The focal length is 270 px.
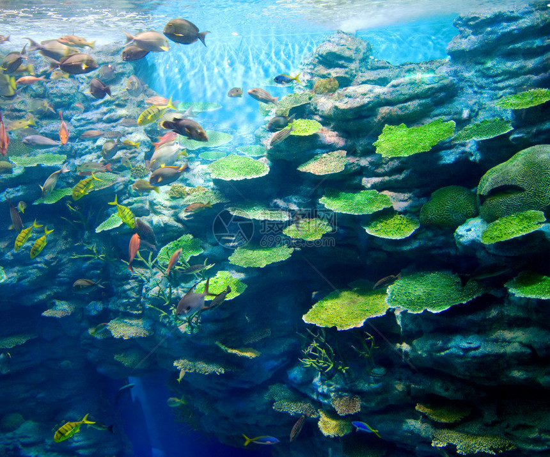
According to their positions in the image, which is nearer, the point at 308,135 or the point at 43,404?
the point at 308,135

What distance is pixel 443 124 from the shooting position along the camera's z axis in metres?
3.89

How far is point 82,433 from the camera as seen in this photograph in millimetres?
8625

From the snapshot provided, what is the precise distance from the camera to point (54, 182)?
6.10m

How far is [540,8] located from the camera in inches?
245

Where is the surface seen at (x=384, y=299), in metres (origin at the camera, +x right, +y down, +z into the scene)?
(1.58, 1.03, 3.88)

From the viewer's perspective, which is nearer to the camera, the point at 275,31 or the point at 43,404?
the point at 43,404

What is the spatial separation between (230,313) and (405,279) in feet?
9.87

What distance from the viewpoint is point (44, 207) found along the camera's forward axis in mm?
7145

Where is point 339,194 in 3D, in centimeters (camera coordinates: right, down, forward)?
(107, -57, 442)

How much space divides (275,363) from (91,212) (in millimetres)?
6119

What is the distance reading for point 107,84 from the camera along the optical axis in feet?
30.5

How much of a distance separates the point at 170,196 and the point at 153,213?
55 centimetres

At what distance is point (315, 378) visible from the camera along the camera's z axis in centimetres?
467

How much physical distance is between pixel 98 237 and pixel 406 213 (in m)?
7.24

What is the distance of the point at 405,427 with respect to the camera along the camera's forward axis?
3668mm

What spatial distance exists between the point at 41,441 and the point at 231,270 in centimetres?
897

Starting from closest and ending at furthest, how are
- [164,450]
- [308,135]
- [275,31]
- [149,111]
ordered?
[308,135] < [149,111] < [164,450] < [275,31]

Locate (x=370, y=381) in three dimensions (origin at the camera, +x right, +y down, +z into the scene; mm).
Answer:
(1421, 2267, 3977)

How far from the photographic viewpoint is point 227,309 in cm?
483

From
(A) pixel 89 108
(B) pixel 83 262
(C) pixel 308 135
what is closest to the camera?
(C) pixel 308 135

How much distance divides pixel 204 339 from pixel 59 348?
6015mm

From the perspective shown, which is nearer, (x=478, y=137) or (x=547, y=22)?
(x=478, y=137)
